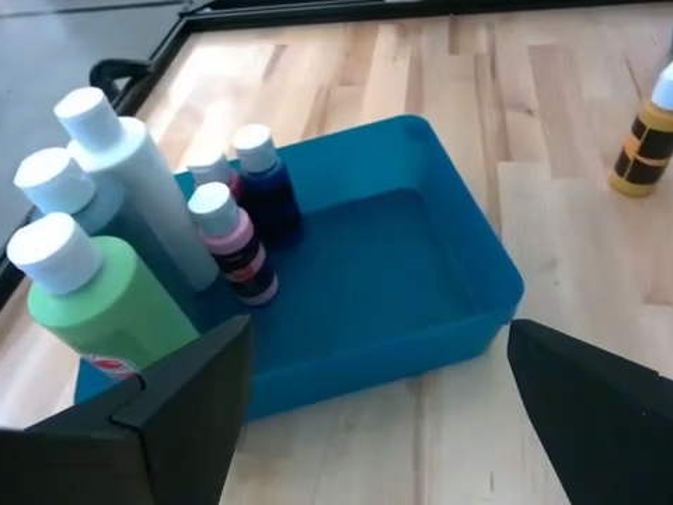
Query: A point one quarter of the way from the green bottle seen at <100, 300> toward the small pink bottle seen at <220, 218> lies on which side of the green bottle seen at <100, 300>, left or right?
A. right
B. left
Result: A.
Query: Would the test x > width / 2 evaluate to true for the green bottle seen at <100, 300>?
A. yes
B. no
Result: B.
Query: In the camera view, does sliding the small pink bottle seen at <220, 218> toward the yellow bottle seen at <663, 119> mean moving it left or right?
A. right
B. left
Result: A.
